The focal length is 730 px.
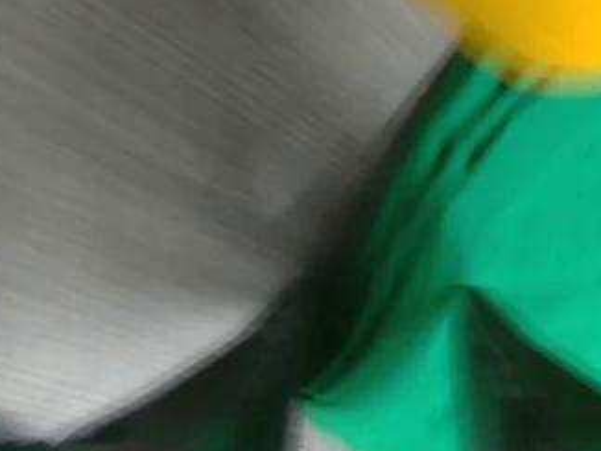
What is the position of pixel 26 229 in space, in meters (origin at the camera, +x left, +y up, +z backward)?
(0.044, 0.000, -0.125)

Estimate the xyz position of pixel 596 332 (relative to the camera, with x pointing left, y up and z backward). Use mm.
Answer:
(-82, -30, -193)

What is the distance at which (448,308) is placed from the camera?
4.90 inches

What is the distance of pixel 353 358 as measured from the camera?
0.16m

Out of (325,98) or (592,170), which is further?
(592,170)

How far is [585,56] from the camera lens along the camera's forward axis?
0.06 meters

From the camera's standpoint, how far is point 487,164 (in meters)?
0.15

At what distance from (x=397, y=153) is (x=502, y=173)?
0.03 meters

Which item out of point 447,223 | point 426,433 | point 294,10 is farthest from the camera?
point 426,433

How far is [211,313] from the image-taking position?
0.483 ft

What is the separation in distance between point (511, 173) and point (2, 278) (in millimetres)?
99

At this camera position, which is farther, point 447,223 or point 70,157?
point 447,223

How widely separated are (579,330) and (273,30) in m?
0.12

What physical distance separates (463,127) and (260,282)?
0.166 feet

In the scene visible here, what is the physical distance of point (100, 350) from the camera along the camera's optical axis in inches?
5.65

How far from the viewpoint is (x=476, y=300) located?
0.435 ft

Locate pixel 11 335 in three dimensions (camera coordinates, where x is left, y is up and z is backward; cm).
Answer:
(5.0, -1.9, -13.6)

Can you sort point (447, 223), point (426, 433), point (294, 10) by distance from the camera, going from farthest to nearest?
point (426, 433), point (447, 223), point (294, 10)

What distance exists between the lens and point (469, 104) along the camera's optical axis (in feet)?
0.45

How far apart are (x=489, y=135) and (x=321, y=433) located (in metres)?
0.08

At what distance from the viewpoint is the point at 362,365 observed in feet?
0.54

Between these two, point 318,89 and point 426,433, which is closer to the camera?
point 318,89
